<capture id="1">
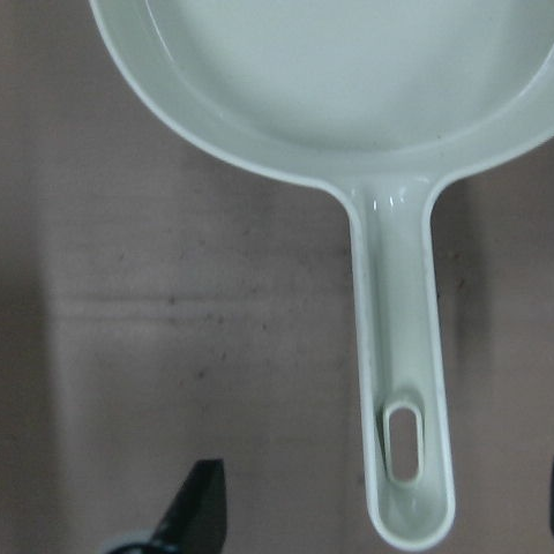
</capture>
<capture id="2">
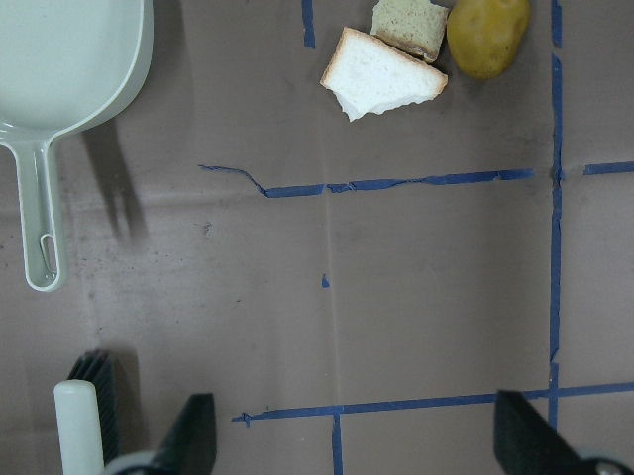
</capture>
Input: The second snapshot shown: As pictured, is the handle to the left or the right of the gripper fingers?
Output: left
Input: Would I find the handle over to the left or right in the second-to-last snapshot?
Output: right
